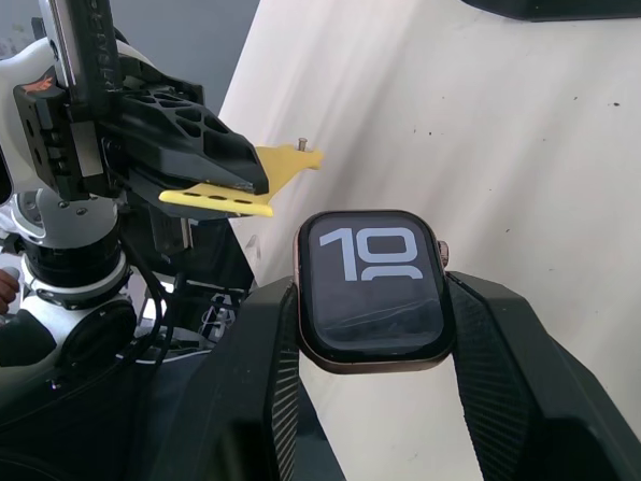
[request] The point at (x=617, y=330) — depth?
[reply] 11.3 centimeters
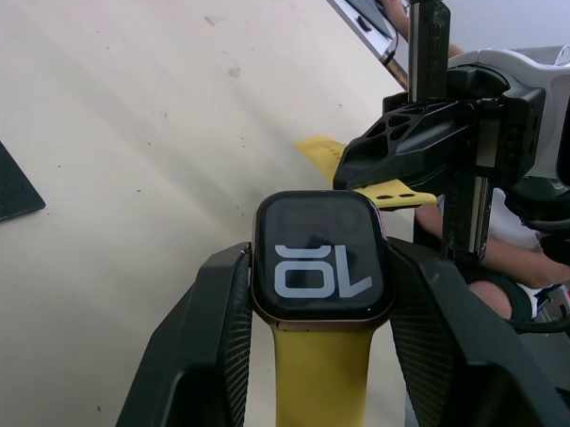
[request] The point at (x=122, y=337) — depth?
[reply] 13.4 centimeters
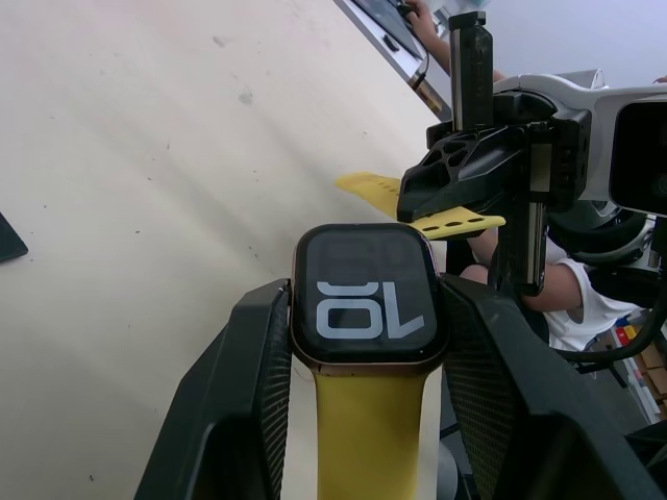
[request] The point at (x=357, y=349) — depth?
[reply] 8.3 centimeters
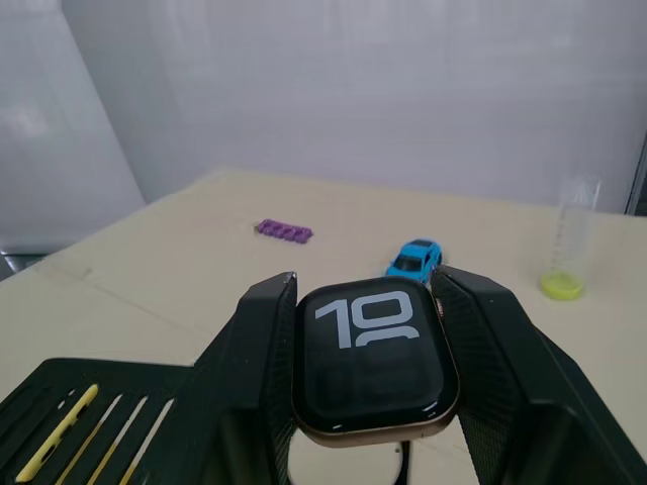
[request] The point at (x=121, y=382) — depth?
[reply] 13.9 centimeters
